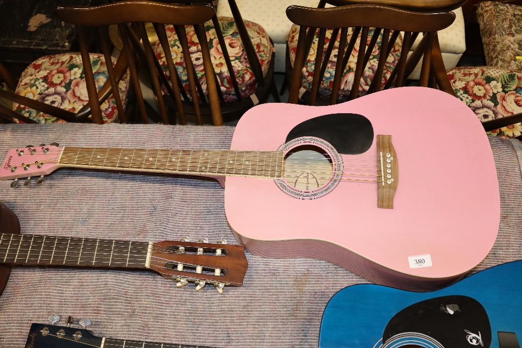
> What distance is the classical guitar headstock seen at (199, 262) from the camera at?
About 1.012 metres.
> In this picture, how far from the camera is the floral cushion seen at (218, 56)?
About 1.435 metres.
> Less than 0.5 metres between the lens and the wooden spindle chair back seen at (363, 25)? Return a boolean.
False
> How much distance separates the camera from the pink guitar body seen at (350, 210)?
About 1.000 metres.
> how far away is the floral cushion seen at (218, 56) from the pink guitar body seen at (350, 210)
About 0.659 metres.
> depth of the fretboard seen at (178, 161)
About 1.094 metres.
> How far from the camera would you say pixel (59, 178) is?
About 1.176 metres.
